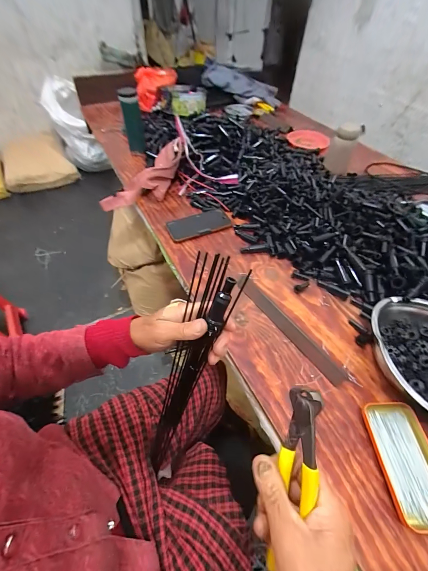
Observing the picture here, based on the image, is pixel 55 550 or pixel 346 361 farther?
pixel 346 361

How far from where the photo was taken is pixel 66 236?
191.9 centimetres

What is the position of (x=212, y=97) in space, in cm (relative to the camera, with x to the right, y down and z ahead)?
(-0.8, -92.3, 127.3)

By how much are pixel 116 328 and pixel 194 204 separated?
1.626ft

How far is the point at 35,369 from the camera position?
360mm

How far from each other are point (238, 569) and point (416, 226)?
2.385ft

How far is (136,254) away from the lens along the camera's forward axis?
1.096m

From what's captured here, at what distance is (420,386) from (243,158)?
744mm

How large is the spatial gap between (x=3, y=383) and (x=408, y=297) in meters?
0.658

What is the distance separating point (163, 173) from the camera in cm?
74.7

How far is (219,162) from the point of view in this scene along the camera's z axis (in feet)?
2.773

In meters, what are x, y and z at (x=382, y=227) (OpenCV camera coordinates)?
(0.375, -0.129, 0.574)

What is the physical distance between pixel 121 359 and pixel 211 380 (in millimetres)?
367

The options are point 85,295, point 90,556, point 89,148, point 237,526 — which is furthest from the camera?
point 89,148

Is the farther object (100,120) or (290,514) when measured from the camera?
(100,120)

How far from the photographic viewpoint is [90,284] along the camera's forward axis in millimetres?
1848

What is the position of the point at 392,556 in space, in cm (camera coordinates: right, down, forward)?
(21.4, 32.5, 31.0)

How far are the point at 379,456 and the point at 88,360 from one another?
0.439m

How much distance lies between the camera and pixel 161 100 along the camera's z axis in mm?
1140

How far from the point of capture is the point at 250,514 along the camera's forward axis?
1.584 ft

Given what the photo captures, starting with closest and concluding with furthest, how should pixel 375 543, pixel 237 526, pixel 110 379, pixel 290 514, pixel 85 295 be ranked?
pixel 290 514, pixel 375 543, pixel 237 526, pixel 110 379, pixel 85 295

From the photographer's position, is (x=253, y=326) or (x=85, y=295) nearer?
(x=253, y=326)

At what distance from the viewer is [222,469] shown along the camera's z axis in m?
0.525
